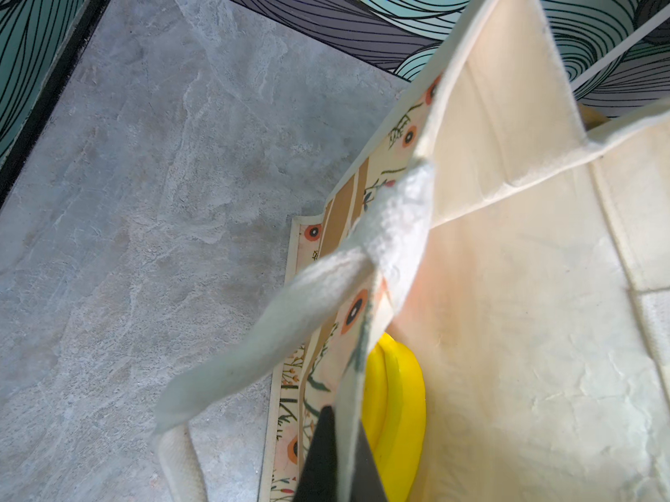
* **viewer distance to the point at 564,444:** 18.5 cm
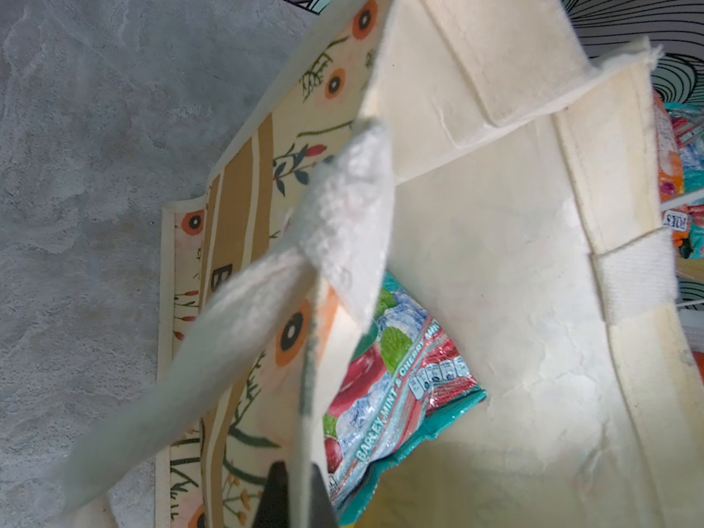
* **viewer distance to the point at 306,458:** 7.7 cm
